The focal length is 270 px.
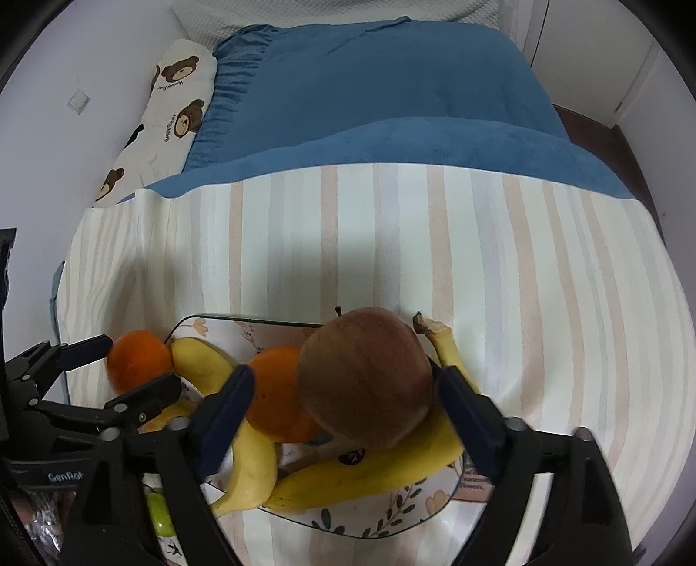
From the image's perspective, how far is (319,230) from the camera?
186mm

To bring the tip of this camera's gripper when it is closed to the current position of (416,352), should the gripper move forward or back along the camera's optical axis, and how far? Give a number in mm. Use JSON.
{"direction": "back", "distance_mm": 24}

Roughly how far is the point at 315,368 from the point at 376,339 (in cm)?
2.7

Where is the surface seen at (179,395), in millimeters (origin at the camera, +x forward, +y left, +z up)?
(125, 96, -58)

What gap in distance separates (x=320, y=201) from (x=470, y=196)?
0.108 metres

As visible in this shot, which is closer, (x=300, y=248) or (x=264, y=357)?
(x=264, y=357)

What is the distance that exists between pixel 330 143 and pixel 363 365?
0.177 meters

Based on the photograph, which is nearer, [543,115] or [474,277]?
[474,277]

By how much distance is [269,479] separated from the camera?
14.4cm

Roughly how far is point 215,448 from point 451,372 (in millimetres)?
90

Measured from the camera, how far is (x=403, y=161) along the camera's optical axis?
178 mm

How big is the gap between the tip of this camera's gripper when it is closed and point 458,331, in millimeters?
73

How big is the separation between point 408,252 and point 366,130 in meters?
0.113

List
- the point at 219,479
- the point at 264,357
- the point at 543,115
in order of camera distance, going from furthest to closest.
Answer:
the point at 543,115, the point at 219,479, the point at 264,357

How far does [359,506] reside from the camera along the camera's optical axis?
5.77 inches

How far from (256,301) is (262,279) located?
0.017 metres

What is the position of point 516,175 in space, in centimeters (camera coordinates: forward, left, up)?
(16.4, -13.3, 9.4)

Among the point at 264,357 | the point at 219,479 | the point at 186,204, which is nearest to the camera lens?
the point at 264,357

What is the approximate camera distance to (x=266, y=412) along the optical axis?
13.5 centimetres

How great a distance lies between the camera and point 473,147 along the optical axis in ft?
0.571

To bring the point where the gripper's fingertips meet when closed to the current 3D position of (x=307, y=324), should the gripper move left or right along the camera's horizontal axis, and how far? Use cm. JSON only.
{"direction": "left", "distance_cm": 2.6}

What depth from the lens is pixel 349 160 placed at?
184 mm

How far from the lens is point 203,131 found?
65.9 cm

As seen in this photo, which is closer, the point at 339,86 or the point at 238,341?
the point at 238,341

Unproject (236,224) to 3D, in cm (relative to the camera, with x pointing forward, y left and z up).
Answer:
(19.7, 8.7, 5.6)

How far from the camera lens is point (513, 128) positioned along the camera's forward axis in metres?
0.178

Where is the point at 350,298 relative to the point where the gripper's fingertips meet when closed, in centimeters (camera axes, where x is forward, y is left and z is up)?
(4.8, -0.2, 3.4)
